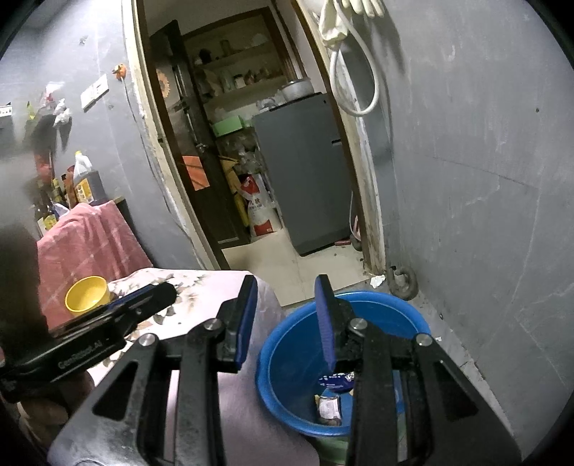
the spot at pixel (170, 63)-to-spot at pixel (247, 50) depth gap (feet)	1.1
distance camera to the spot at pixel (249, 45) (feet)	4.9
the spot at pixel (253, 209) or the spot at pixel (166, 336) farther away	spot at pixel (253, 209)
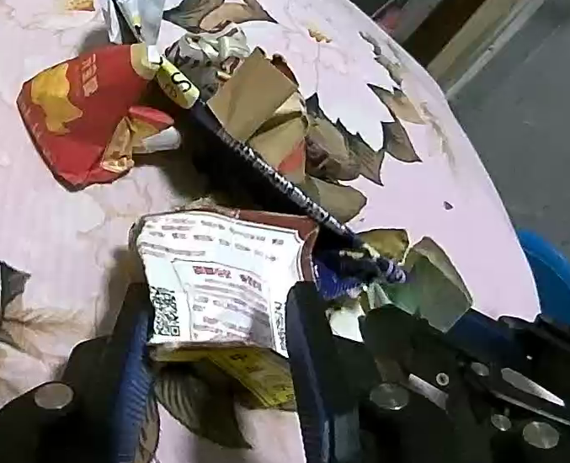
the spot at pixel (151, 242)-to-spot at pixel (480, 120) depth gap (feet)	2.9
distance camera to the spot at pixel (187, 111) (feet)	0.5
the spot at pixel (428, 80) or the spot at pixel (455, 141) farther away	spot at pixel (428, 80)
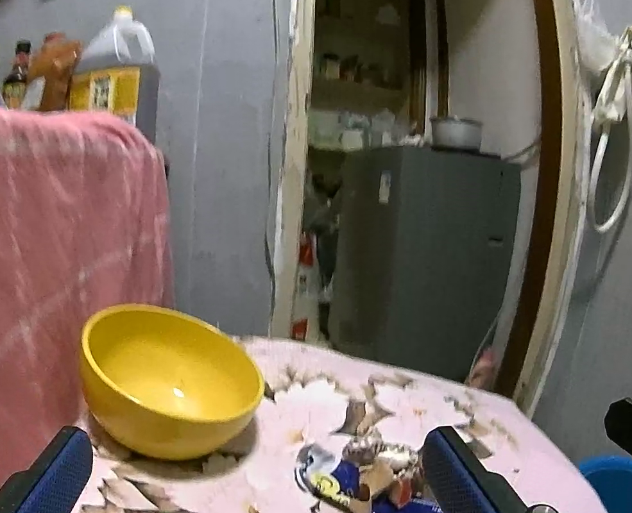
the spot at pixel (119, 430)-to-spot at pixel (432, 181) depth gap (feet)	3.1
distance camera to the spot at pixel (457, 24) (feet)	5.3
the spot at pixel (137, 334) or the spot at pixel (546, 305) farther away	spot at pixel (546, 305)
